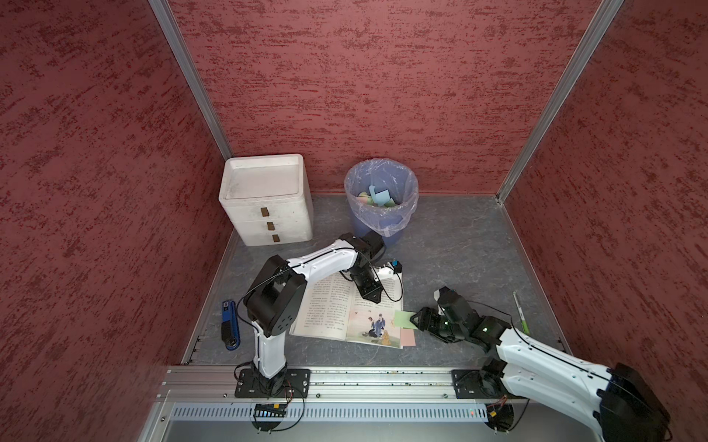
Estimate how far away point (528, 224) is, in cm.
108.2
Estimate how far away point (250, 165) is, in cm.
97.3
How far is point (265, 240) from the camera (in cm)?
102.2
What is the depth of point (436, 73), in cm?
85.1
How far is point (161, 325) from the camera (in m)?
0.748
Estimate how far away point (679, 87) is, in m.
0.570
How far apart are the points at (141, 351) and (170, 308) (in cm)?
12.6
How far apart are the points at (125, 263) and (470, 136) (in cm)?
113.9
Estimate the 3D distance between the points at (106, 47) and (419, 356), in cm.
109.8
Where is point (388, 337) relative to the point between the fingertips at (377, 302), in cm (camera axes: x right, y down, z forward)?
3.2, 10.1, -2.1
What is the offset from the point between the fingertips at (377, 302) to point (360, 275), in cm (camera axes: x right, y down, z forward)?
-5.4, -10.5, -9.5
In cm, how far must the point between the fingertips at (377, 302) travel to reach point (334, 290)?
15.5
